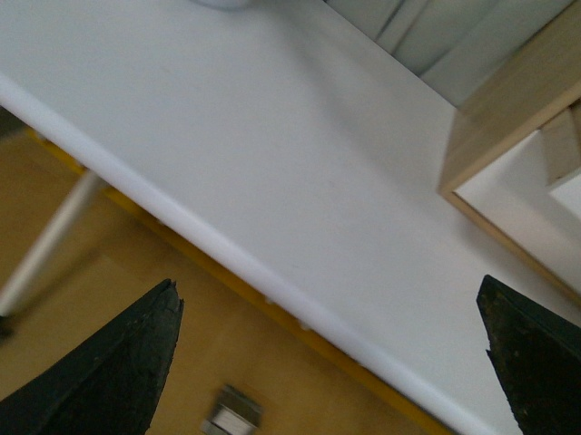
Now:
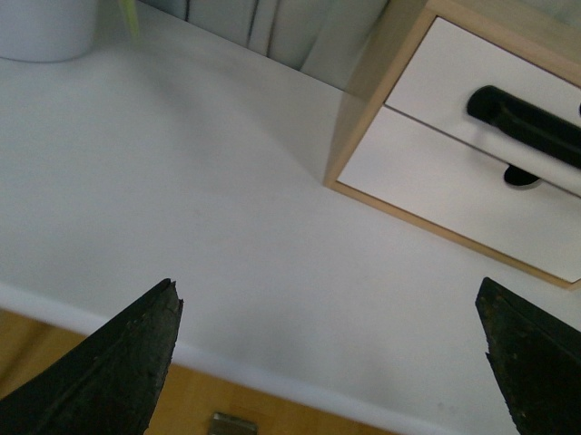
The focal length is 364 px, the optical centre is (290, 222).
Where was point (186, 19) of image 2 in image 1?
[325, 0]
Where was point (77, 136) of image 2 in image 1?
[234, 82]
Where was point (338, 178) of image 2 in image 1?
[456, 189]
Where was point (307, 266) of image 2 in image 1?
[419, 264]
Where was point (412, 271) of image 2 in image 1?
hidden
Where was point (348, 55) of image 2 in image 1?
[475, 74]
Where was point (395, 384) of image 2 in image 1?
[489, 399]
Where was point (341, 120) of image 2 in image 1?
[461, 135]
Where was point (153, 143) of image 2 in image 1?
[296, 108]
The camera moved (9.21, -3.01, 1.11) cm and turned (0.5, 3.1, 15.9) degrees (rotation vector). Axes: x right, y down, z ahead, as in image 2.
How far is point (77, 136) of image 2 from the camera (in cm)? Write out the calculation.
In image 1: (234, 82)
Lens distortion: small
Corrected for the turn = (234, 82) rotated by (-0.5, -3.1, -15.9) degrees = (178, 107)
Shift in x = 178 - 77 = 101 px
Pixels from centre = 178 - 290 = -112 px
Depth = (focal length * move right - pixels from centre * move ahead) / shift = (364 * 9.21 - (-112) * 1.11) / 101 = (3352.44 - (-124.32)) / 101 = 3476.76 / 101 = 34.4 cm
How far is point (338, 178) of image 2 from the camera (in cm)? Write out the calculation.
In image 1: (456, 189)
Lens distortion: small
Corrected for the turn = (456, 189) rotated by (-0.5, -3.1, -15.9) degrees = (418, 152)
Shift in x = 418 - 338 = 80 px
Pixels from centre = 418 - 290 = 128 px
Depth = (focal length * move right - pixels from centre * move ahead) / shift = (364 * 9.21 - 128 * 1.11) / 80 = (3352.44 - 142.08) / 80 = 3210.36 / 80 = 40.1 cm
